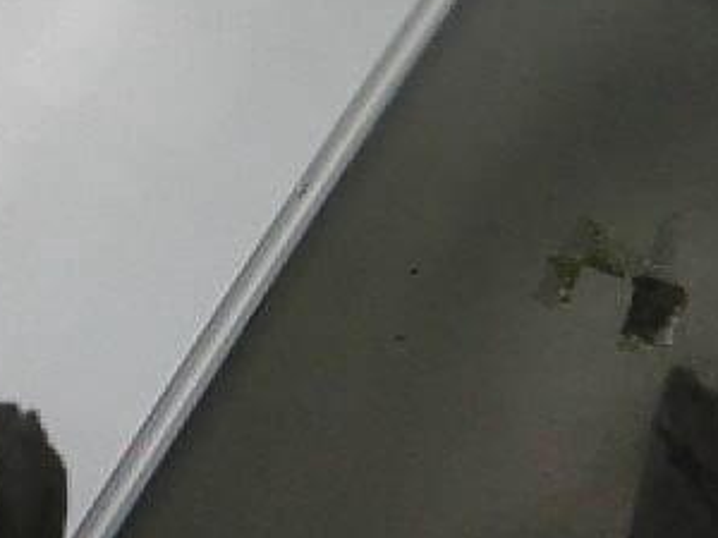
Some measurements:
Seen from the camera, of the spot at pixel [508, 378] and the spot at pixel [221, 20] the further one is the spot at pixel [508, 378].
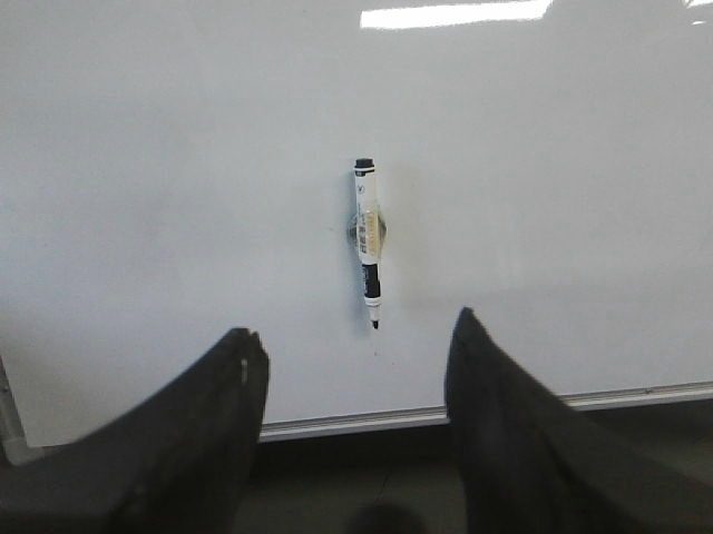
Seen from the camera, of the spot at pixel [648, 46] and the spot at pixel [628, 337] the further one is the spot at pixel [628, 337].
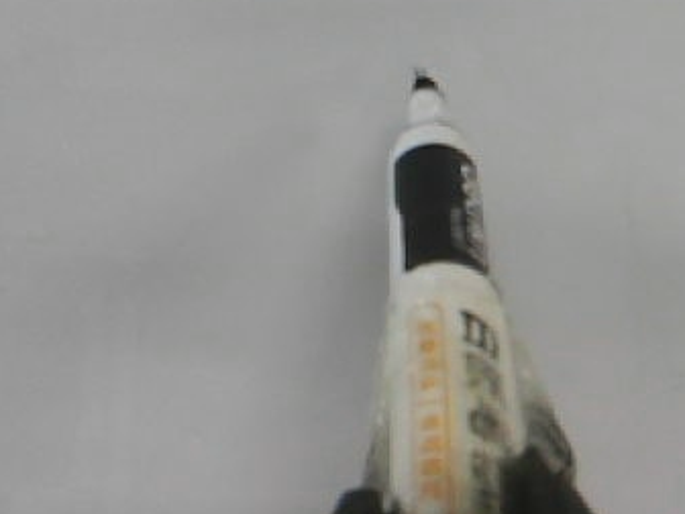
Seen from the camera, of the spot at pixel [543, 192] and the spot at pixel [451, 174] the further one is the spot at pixel [543, 192].
